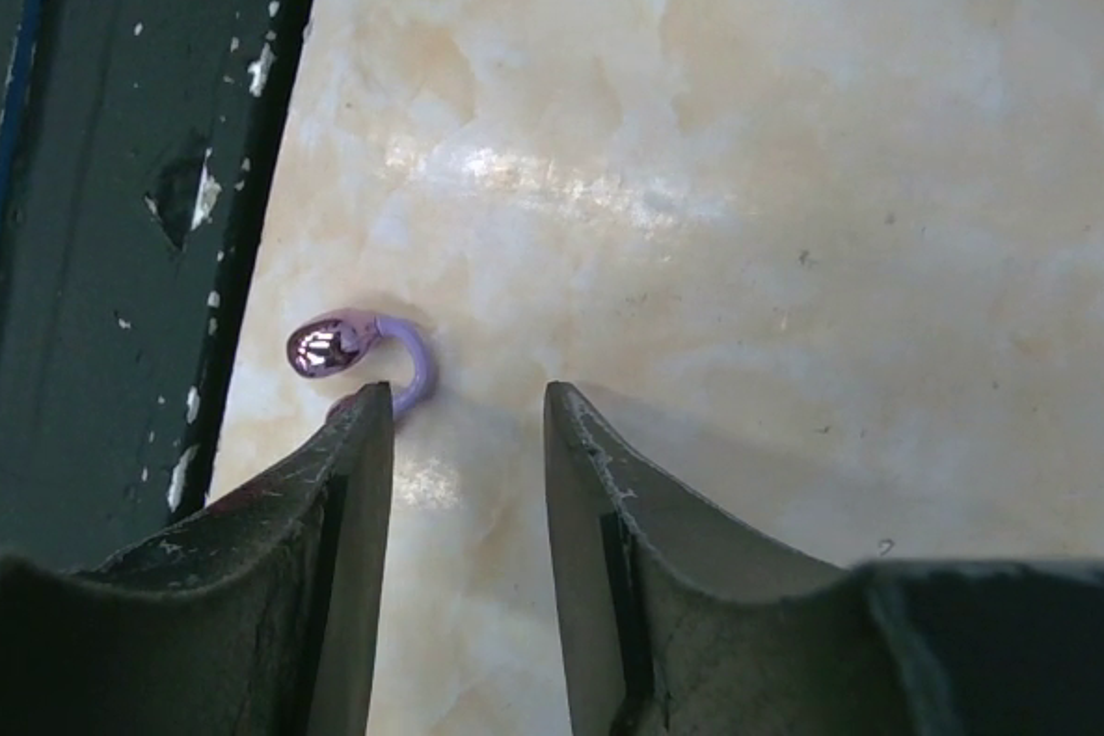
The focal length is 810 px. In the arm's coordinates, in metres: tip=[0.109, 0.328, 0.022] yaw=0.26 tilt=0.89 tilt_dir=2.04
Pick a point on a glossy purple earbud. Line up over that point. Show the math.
Glossy purple earbud: at (334, 340)
Where the gripper would land: (484, 397)
Error right in the picture ≈ -0.027 m
Error up in the picture ≈ 0.011 m
Picture right, in the arm's axes = (cos(yaw), sin(yaw)) = (cos(0.26), sin(0.26)) = (0.966, 0.257)
Picture up, in the arm's axes = (-sin(yaw), cos(yaw)) = (-0.257, 0.966)
Move = error right * picture right + error up * picture up = -0.027 * (0.966, 0.257) + 0.011 * (-0.257, 0.966) = (-0.029, 0.004) m
New position = tip + move = (0.109, 0.328) + (-0.029, 0.004) = (0.080, 0.332) m
Length of the move = sqrt((-0.029)^2 + 0.004^2) = 0.029 m
Lined up already (within 0.02 m)? 0.029 >= 0.02, so no
